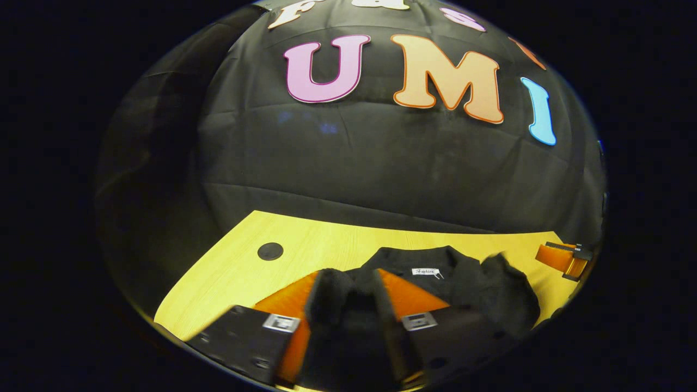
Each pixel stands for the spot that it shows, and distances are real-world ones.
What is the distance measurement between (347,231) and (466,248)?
0.28 meters

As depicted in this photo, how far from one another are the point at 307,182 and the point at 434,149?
376 millimetres

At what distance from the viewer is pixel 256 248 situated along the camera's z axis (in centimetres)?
27.4

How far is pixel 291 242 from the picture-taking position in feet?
1.01

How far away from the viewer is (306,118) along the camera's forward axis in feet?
1.41

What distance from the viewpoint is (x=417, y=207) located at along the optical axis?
48.0 cm

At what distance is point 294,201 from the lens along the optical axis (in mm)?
539

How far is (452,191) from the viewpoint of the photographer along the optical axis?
1.437 ft

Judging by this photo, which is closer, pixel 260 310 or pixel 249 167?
pixel 260 310

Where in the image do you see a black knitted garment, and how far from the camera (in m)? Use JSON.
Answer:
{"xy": [463, 283], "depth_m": 0.189}

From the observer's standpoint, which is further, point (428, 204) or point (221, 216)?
point (221, 216)

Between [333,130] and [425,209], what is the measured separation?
0.37m

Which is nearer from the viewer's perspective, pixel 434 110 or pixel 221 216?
pixel 434 110

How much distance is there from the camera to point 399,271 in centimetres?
23.9

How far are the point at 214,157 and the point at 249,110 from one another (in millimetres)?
255

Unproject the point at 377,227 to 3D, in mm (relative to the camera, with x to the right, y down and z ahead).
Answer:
(92, 104, 529)

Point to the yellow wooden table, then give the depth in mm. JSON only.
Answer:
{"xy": [305, 245], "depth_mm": 303}

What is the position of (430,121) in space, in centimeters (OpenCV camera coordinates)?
(21.2, -22.5, 36.8)

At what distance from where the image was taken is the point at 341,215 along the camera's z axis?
0.53m
